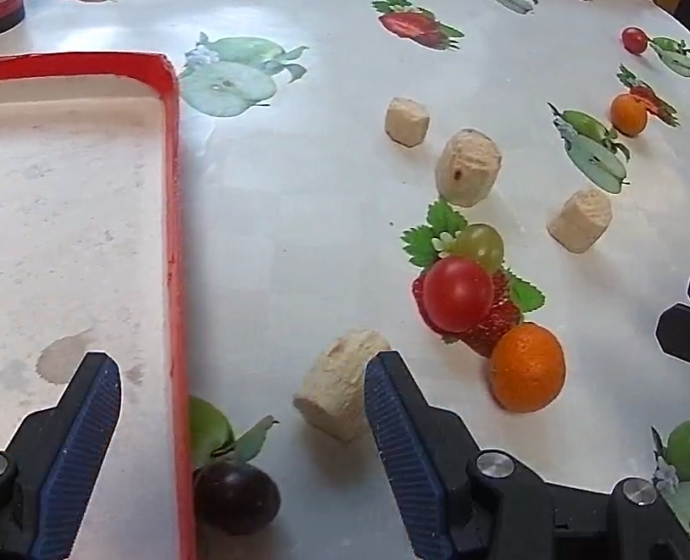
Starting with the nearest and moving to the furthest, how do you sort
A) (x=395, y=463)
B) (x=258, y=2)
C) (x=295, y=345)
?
(x=395, y=463) < (x=295, y=345) < (x=258, y=2)

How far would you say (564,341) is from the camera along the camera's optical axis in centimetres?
24.9

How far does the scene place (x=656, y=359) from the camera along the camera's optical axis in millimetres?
259

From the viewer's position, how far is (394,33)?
0.377 meters

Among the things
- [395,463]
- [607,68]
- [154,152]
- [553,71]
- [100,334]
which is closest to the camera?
[395,463]

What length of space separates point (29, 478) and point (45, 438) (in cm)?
1.1

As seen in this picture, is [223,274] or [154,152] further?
[154,152]

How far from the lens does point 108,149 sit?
0.796ft

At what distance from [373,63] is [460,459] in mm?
315

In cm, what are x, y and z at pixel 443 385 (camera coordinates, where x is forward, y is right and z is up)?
(22.0, 4.3, -4.5)

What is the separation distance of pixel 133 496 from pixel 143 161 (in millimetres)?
163

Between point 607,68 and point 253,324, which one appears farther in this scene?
point 607,68

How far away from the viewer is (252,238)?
0.237m

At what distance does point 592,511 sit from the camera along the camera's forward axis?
3.07 inches

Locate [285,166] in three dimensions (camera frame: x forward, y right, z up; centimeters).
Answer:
(26.8, -3.1, 5.9)

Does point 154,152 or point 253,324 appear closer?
point 253,324

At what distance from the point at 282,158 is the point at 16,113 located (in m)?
0.155

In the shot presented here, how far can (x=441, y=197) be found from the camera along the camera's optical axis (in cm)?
28.2

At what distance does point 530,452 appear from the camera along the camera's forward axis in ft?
0.691

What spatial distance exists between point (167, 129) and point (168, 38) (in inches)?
4.61

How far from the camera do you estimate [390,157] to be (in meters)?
0.291

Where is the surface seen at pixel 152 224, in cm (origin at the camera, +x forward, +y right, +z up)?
(22.5, -8.7, 2.5)
